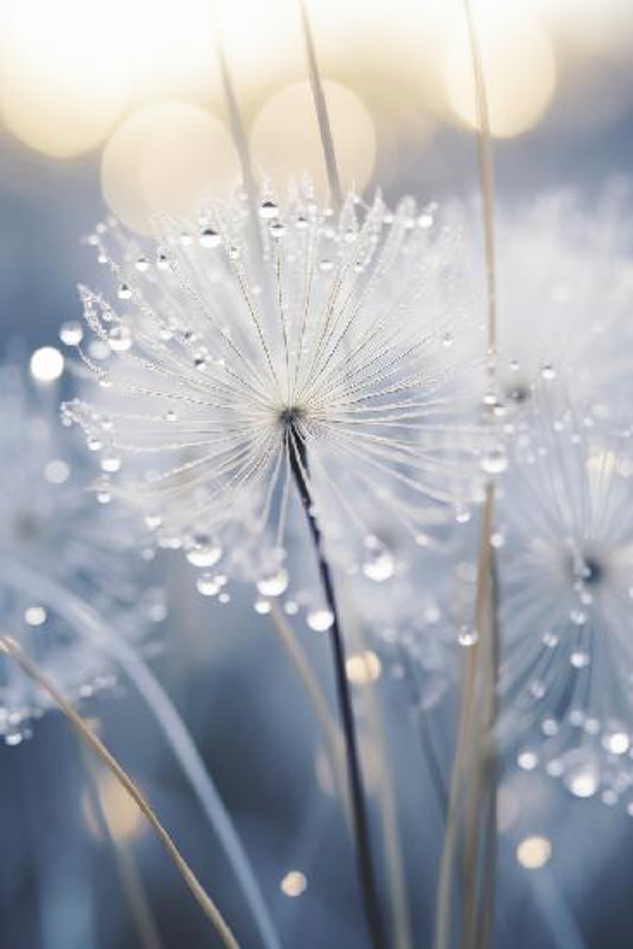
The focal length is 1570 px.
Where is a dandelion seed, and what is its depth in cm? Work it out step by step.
Location: (287, 380)
Opposite edges: (69, 404), (480, 380)
Size in pixels = √((480 − 69)² + (404 − 380)²) = 412 px
True size ≈ 4.3 cm
Depth = focal length × true size / size in pixels = 1570 × 4.3 / 412 = 16.4 cm
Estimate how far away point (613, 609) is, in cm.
17.8
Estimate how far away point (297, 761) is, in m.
0.241
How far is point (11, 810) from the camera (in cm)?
23.2
